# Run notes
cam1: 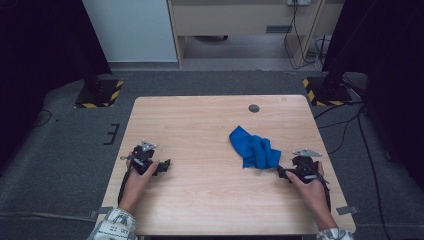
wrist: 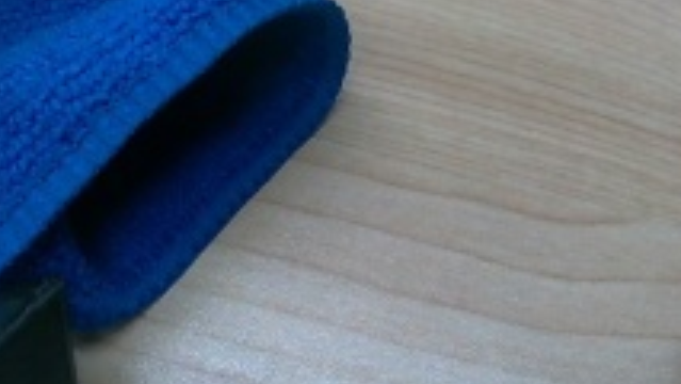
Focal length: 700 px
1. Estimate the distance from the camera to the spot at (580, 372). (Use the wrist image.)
approximately 9.8 centimeters
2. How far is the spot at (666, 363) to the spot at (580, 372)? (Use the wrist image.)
approximately 1.3 centimeters
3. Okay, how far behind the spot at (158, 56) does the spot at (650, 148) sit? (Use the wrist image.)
approximately 2.7 centimeters
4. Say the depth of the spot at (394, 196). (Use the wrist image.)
approximately 11.4 centimeters
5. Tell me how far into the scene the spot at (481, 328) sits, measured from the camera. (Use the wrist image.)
approximately 10.2 centimeters
